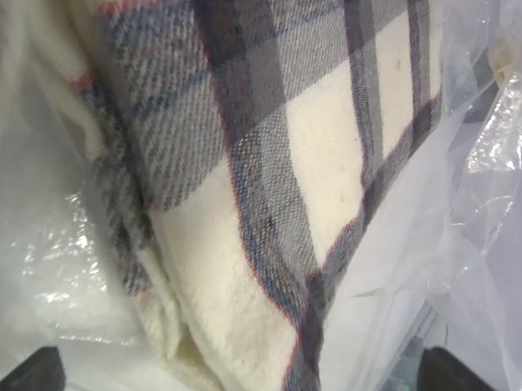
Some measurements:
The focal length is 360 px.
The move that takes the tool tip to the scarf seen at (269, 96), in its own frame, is 0.009 metres to the right, 0.042 metres up and 0.088 metres forward.
